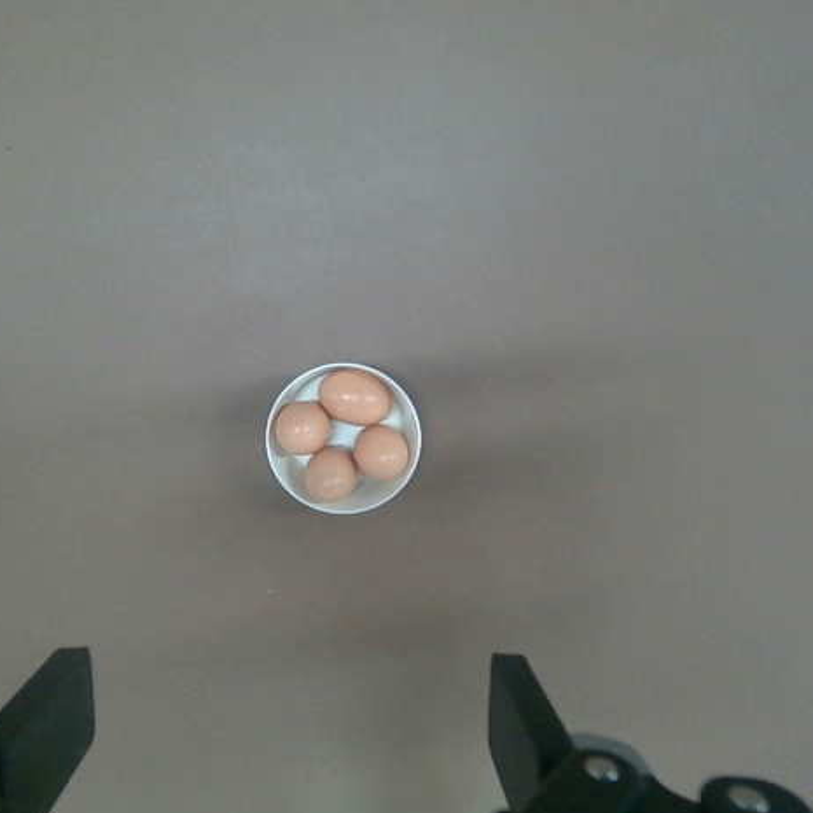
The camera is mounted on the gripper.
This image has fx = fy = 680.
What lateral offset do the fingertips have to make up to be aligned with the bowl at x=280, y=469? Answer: 3.3 centimeters to the left, roughly.
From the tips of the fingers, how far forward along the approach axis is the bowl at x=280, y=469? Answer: That'd be 36.6 centimeters.
